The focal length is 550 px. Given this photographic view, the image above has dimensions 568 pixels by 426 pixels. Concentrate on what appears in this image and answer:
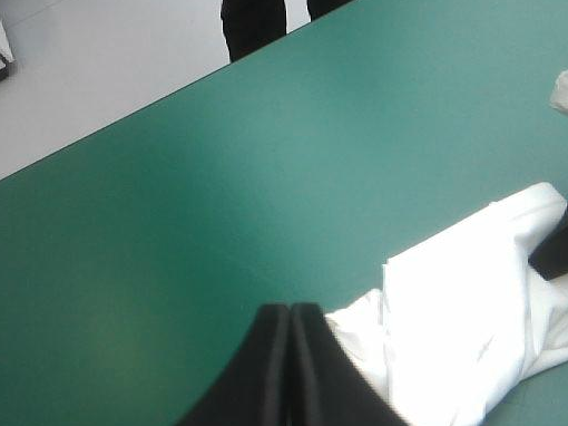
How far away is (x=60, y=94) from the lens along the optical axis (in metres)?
2.014

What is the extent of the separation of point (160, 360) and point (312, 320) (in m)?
0.441

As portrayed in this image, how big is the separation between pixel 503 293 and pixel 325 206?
0.182m

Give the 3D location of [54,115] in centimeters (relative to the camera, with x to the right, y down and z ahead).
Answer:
(-81.8, -34.8, 197.3)

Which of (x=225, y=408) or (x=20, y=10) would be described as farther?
(x=20, y=10)

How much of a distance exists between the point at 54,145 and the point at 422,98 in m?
1.629

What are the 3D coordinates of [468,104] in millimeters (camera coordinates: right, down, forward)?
(185, -110, 552)

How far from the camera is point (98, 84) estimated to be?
1.986m

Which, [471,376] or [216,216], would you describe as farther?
[216,216]

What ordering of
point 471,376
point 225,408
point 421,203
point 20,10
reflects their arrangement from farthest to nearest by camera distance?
point 20,10
point 421,203
point 471,376
point 225,408

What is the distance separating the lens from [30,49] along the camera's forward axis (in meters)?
2.182

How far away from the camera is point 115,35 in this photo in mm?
2089

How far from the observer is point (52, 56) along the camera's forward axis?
212.8cm

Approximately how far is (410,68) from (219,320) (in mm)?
332

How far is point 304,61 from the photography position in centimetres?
63.8

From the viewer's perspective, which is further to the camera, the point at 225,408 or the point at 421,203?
the point at 421,203

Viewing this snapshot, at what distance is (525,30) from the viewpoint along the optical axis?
0.572 metres

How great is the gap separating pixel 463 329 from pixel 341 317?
0.101m

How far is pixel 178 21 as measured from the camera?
2022mm

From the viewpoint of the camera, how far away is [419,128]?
0.555 metres

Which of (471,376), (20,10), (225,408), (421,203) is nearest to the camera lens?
(225,408)

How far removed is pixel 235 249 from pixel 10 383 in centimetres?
25.2

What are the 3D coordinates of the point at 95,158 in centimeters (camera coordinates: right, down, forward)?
(-22.4, -6.4, 65.6)
